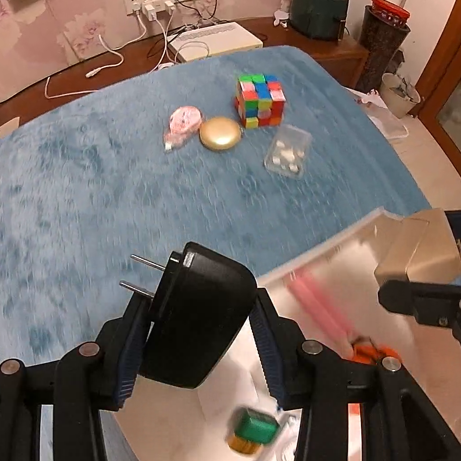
If depth is the z coordinate along the optical axis, pointing away from the lens, is the depth of the black plug adapter higher than that of the pink tape dispenser? no
If the two were slid sideways, each keeping its distance from the camera, until they overlapped in the picture, which of the pink tape dispenser or the black plug adapter would be on top? the black plug adapter
With y measured upward from the image's bottom edge, is the y of the colour cube at (259, 100) greater than the y of the black plug adapter? yes
If you cropped inward from the left edge of this photo, which would be cut off first, the colour cube at (259, 100) or the pink tape dispenser? the pink tape dispenser
